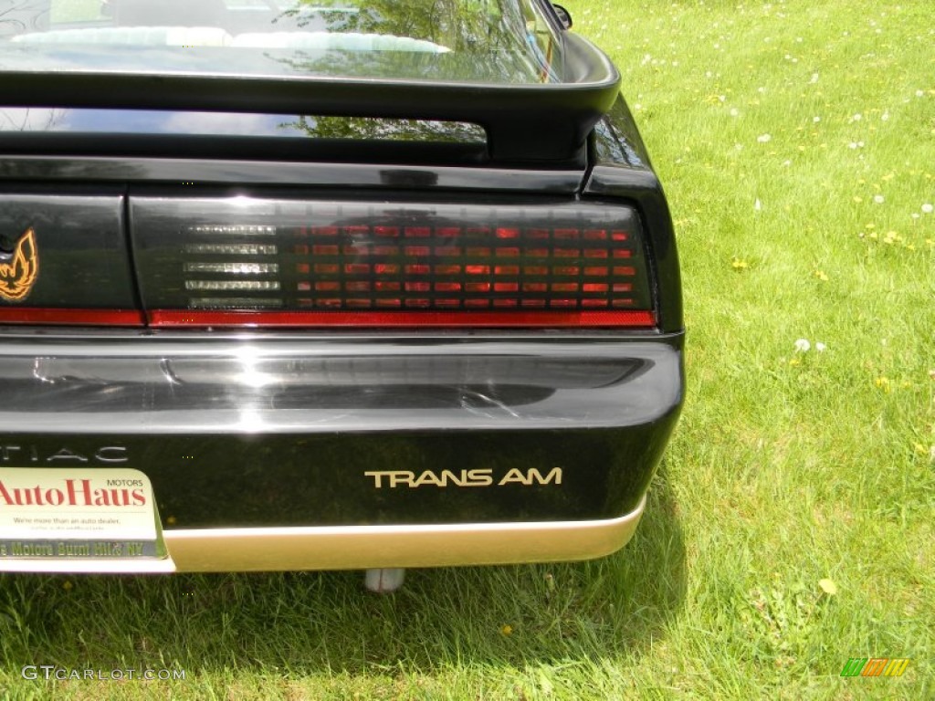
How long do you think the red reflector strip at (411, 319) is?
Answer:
0.62 metres
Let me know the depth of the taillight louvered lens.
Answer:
1.42 metres
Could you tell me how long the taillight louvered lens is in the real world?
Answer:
0.61 metres
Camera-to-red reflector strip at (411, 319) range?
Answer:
1.45 metres
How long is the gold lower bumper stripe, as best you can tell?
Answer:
0.57 metres
